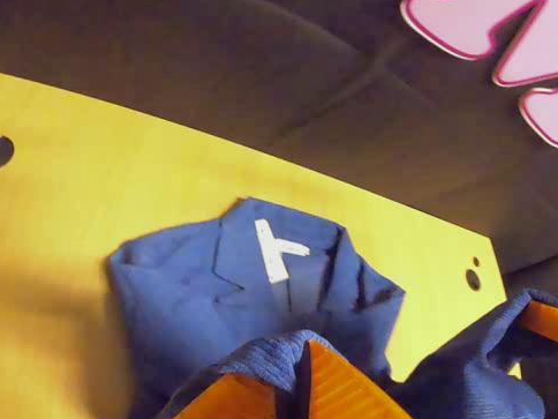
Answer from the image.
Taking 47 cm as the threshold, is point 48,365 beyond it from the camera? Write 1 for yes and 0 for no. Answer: 0
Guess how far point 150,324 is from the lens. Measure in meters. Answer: Roughly 0.327 m.
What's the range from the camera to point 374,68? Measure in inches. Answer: Roughly 13.8 in.
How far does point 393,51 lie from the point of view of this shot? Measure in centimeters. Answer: Roughly 32.3 cm.
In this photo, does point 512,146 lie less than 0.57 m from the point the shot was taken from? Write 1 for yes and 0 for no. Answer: 1
